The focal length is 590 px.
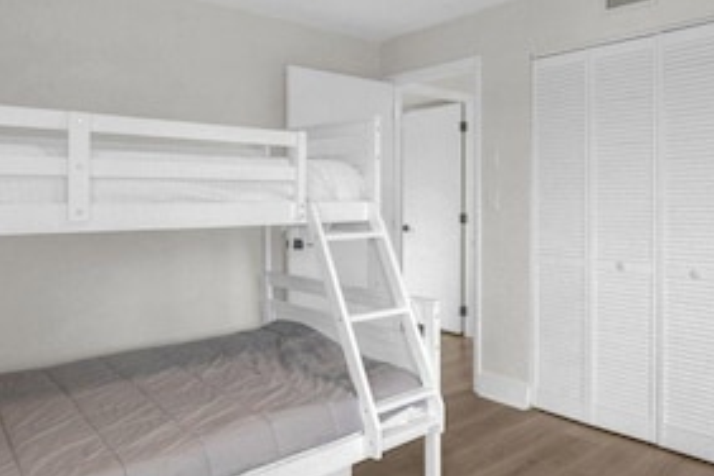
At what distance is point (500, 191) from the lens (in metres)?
3.53

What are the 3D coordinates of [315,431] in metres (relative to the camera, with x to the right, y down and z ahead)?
(-0.12, 0.68, 2.17)

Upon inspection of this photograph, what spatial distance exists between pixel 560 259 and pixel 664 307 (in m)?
0.64

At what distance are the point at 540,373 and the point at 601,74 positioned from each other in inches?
68.2

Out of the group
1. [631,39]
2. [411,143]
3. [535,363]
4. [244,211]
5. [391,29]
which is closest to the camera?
[244,211]

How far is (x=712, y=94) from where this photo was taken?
2480mm

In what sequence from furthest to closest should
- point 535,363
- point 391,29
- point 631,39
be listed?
1. point 391,29
2. point 535,363
3. point 631,39

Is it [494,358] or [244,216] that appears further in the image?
[494,358]

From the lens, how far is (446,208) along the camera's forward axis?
5311 mm

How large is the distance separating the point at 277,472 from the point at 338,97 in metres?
2.58

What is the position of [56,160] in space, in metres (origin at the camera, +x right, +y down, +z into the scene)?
(-0.86, -0.24, 1.90)

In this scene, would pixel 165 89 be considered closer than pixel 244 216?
No

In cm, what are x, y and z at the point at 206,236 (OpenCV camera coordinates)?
(-83, -2, 362)

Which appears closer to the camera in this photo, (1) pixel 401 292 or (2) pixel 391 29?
(1) pixel 401 292

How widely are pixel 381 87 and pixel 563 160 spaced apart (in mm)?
1537

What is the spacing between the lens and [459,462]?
2772mm

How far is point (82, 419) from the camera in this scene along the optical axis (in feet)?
7.50

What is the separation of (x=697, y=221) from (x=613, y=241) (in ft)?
1.50

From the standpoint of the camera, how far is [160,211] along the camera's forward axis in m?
2.08

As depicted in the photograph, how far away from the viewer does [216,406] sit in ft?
7.54

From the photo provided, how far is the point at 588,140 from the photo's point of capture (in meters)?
3.01

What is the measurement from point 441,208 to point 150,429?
12.1ft

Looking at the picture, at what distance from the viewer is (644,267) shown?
282 centimetres
